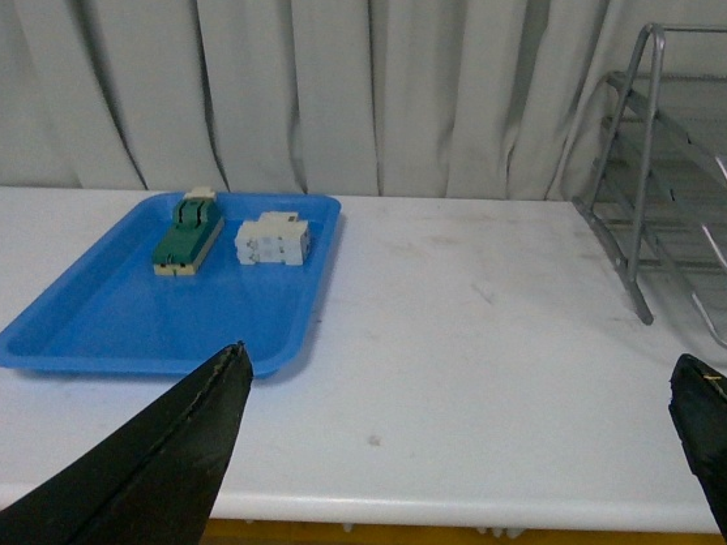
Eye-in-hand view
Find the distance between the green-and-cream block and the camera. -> 60.8 centimetres.
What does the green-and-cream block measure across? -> 5.4 centimetres.
